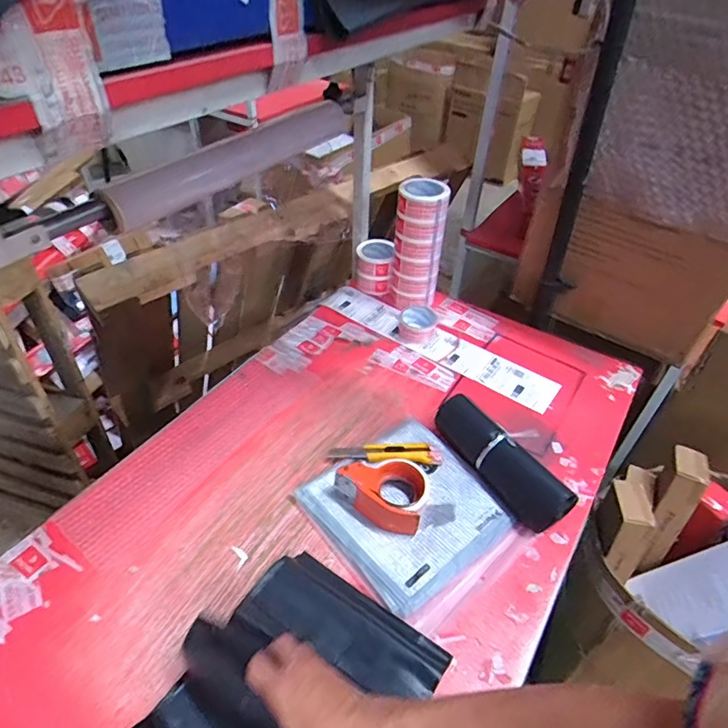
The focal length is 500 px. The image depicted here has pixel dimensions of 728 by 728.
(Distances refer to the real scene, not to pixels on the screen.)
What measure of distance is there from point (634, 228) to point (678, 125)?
20.0 cm

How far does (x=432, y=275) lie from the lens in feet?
3.786

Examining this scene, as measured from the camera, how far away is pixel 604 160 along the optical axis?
36.46 inches

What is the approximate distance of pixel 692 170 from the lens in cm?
87.6

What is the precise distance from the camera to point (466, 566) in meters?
0.737

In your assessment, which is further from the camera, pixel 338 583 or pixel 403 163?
pixel 403 163

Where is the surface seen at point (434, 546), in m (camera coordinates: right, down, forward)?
(0.107, 0.278, 0.755)

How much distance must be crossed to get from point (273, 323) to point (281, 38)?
114.2 centimetres

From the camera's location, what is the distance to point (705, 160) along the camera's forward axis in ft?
2.800

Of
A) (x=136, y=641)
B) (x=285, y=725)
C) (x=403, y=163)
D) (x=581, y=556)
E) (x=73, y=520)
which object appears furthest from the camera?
(x=403, y=163)

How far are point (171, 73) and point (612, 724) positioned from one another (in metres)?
0.600

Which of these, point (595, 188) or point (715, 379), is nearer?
point (595, 188)

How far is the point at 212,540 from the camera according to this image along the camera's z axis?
760 mm

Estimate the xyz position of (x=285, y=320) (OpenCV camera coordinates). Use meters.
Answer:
(-0.243, -0.135, 1.530)

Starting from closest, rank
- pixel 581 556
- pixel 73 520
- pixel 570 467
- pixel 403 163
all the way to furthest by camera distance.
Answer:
pixel 73 520 → pixel 570 467 → pixel 581 556 → pixel 403 163

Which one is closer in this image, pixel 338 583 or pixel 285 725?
pixel 285 725

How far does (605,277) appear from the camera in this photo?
1081mm

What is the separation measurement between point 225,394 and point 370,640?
537 millimetres

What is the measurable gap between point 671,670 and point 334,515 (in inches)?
29.69

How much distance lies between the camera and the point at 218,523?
30.75 inches

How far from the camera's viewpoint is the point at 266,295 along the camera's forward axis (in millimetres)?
1438

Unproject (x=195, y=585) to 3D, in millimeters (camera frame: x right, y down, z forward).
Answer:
(-240, 316, 705)

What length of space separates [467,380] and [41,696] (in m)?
0.847
